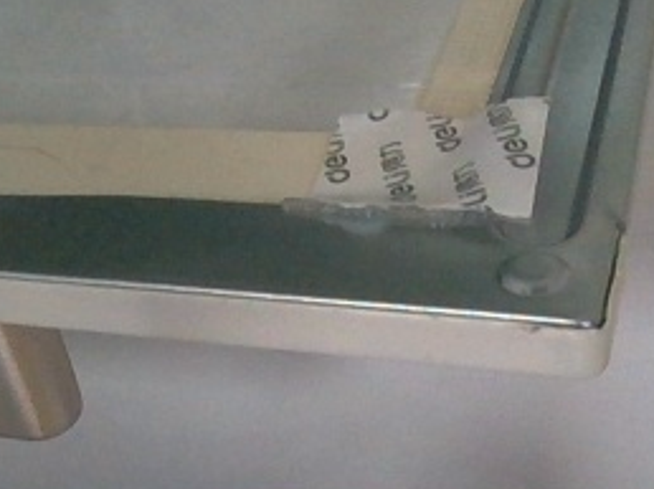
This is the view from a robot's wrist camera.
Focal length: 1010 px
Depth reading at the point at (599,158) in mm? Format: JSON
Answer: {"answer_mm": 132}
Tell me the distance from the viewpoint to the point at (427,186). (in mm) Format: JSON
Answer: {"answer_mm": 131}
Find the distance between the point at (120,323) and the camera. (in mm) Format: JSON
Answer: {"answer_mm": 126}
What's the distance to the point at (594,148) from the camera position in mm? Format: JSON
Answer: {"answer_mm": 133}
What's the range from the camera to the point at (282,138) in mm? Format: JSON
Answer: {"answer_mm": 145}
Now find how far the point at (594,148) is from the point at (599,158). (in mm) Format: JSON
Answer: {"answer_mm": 2}
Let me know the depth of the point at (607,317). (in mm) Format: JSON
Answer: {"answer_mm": 108}
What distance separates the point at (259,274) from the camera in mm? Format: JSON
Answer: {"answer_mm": 120}
